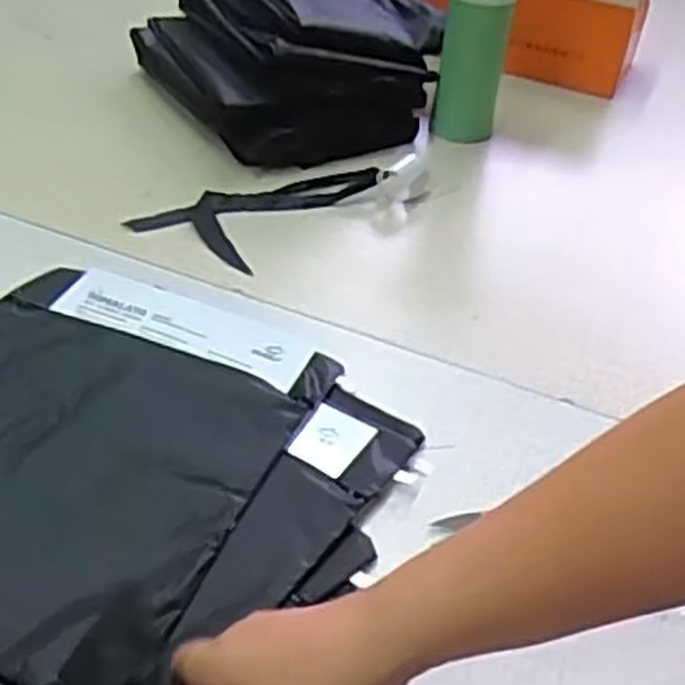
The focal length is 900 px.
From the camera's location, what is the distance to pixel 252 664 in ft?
1.316

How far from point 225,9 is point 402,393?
0.546 m

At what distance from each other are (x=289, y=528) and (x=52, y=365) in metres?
0.222

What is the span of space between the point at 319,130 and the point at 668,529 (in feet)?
2.182

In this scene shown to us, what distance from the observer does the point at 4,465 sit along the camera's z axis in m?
0.587

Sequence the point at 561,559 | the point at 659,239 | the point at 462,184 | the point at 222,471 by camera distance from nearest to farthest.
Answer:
the point at 561,559 < the point at 222,471 < the point at 462,184 < the point at 659,239

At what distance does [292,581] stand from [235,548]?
0.042 metres

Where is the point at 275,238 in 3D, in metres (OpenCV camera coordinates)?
(-0.063, -0.099, 0.846)

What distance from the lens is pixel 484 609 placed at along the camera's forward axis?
387 mm

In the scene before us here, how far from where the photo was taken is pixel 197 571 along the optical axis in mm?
538

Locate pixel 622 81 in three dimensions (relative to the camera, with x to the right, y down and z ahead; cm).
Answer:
(38.8, -36.4, 125.5)

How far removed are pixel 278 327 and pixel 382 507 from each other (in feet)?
0.635

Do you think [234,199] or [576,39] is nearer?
[234,199]

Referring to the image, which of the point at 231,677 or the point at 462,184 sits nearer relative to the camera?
the point at 231,677

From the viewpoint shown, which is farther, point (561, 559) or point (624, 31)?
point (624, 31)

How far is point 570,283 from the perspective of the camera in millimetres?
1023

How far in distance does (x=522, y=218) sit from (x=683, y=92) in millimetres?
446

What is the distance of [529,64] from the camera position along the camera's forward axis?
4.401 ft

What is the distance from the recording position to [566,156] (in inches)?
44.43

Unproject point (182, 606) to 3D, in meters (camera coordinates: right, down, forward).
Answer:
(-0.093, 0.154, 0.521)

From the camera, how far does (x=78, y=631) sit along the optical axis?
499 millimetres

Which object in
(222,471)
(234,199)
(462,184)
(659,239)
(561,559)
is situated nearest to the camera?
(561,559)

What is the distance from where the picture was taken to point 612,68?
4.130ft
